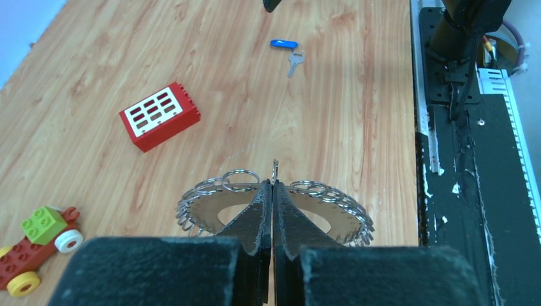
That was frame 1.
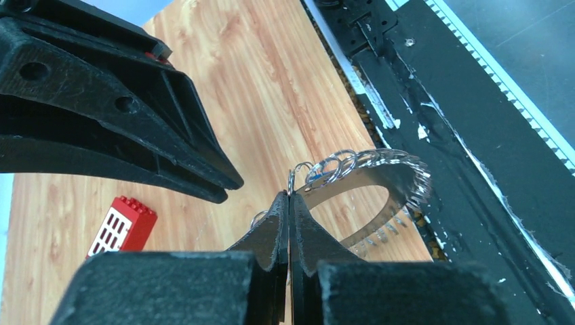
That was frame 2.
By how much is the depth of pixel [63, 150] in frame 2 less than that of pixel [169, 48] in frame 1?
37.3 centimetres

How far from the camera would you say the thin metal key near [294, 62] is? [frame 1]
45.2 centimetres

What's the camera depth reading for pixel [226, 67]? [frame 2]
44.1 centimetres

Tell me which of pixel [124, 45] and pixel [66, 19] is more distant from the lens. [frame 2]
pixel [124, 45]

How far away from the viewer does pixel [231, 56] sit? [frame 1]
47.4 centimetres

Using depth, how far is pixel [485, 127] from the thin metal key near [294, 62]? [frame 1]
28.9 centimetres

